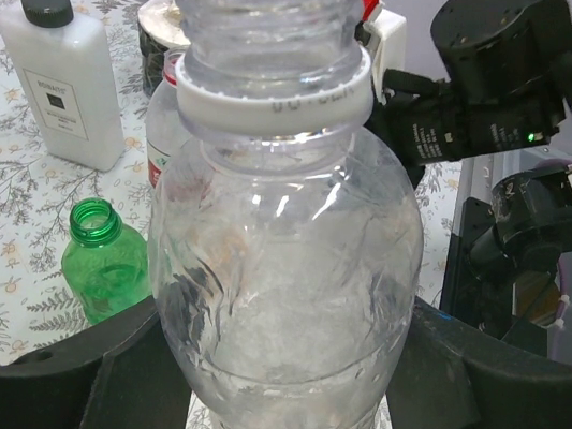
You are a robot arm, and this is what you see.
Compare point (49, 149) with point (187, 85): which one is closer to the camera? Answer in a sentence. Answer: Point (187, 85) is the nearer one.
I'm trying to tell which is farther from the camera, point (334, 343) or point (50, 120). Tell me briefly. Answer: Probably point (50, 120).
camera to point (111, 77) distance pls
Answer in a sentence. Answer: It's 16.0 inches away.
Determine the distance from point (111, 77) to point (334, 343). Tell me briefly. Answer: Best guess: 16.0 inches.
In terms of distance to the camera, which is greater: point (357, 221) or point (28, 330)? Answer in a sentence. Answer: Point (28, 330) is farther.
